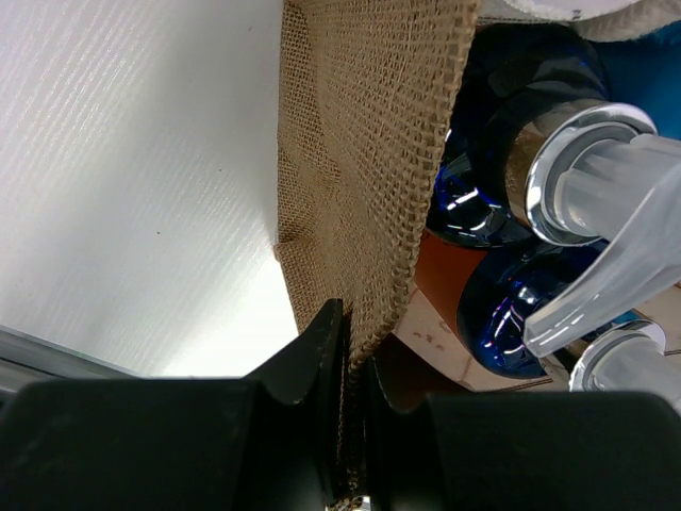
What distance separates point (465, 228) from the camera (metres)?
0.100 m

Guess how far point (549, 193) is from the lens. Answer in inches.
2.7 in

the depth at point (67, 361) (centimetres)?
23.9 cm

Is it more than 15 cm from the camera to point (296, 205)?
Yes

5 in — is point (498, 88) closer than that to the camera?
Yes

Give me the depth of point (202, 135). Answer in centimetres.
20.2 cm

